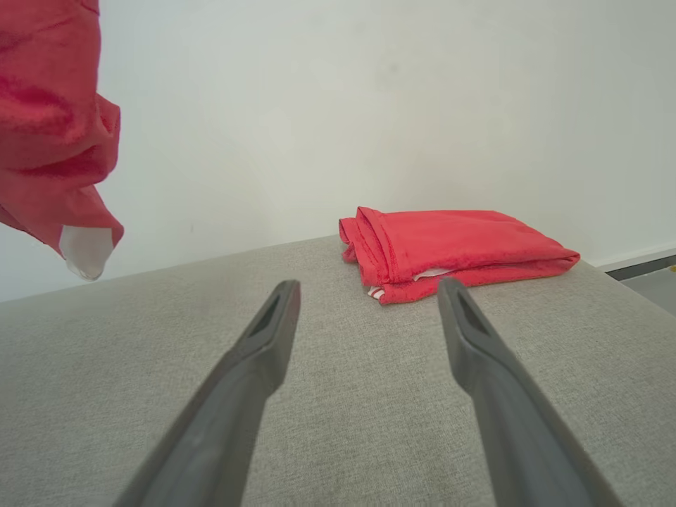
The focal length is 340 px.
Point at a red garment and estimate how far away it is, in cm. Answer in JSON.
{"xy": [410, 247], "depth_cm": 33.8}
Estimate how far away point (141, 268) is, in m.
0.59
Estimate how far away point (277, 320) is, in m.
0.09
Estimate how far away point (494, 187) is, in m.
0.68
